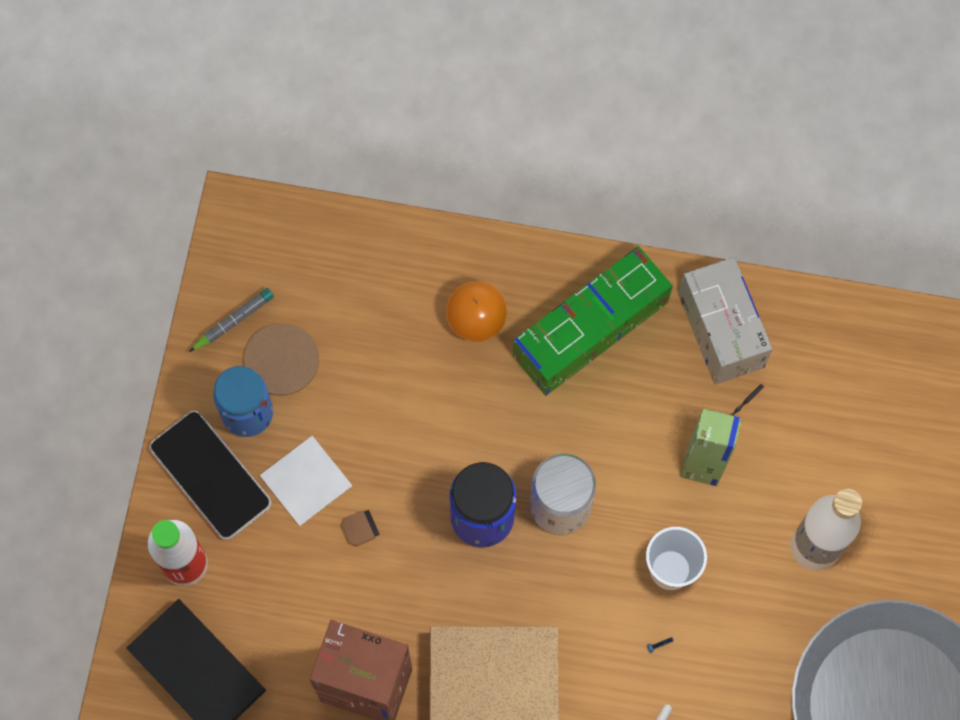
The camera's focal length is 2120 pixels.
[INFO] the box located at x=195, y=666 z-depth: 2.47 meters.
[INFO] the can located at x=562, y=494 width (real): 0.07 meters.
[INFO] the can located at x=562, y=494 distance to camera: 2.44 meters.
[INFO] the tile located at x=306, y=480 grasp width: 0.08 meters.
